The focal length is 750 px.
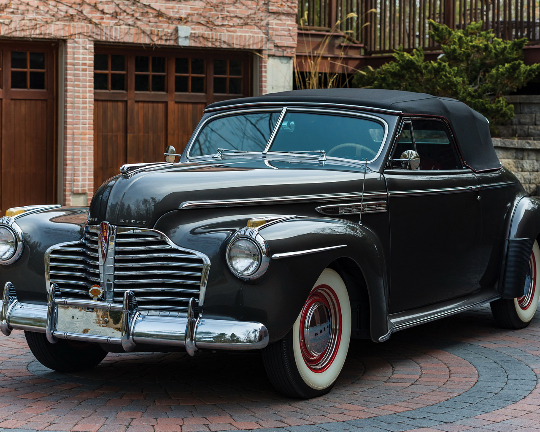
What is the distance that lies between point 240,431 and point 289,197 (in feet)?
4.49

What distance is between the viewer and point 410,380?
4793mm

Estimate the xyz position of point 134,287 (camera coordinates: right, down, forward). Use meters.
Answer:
(-0.73, 0.38, 4.05)

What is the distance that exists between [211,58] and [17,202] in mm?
4073

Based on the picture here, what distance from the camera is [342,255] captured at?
429 cm

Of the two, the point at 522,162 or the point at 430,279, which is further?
the point at 522,162

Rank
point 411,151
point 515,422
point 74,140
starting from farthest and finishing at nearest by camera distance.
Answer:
point 74,140
point 411,151
point 515,422

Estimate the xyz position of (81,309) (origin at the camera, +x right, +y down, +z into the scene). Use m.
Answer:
(-1.03, 0.51, 4.11)

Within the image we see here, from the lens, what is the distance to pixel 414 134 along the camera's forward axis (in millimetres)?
5430

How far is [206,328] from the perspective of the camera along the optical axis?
12.5ft

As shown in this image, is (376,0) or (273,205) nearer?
(273,205)

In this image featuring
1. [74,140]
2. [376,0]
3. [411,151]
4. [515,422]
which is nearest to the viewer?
[515,422]

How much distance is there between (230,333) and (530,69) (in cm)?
1015

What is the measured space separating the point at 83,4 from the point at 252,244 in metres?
9.07

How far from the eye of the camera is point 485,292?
5961mm

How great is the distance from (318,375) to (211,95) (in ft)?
30.8

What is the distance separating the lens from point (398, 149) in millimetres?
5227

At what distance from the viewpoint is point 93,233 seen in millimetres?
4195

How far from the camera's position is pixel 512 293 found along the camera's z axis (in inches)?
238

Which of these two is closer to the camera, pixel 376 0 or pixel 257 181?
pixel 257 181

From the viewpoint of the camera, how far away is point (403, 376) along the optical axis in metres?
4.89

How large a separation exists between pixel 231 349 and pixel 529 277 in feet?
12.1

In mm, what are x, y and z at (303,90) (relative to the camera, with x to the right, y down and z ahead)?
(255, -965, 5785)
